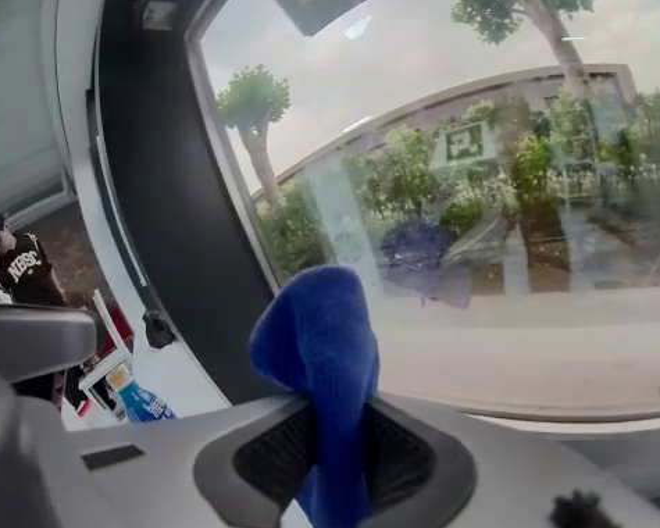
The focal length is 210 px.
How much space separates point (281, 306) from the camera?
10.6 cm

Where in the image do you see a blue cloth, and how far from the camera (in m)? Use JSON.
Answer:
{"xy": [317, 348], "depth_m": 0.091}

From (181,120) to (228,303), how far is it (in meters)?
0.223

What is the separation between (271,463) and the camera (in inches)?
2.27

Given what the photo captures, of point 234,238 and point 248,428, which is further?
point 234,238

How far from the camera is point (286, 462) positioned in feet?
0.213

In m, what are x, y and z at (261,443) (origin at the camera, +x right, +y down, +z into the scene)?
(-0.025, 0.062, 0.056)

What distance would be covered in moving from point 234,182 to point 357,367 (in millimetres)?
245

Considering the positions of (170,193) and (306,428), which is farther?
(170,193)

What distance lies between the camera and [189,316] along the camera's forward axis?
20.5 centimetres

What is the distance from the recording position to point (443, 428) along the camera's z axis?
0.054 meters

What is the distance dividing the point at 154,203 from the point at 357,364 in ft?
0.795

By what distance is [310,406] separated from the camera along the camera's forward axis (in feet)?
0.269

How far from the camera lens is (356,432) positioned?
75mm

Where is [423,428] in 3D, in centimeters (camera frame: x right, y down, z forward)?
(3.2, 5.7, 5.6)

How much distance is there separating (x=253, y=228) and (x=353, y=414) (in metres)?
0.230

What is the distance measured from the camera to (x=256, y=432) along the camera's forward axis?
0.189 ft

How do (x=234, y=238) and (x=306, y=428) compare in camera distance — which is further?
(x=234, y=238)
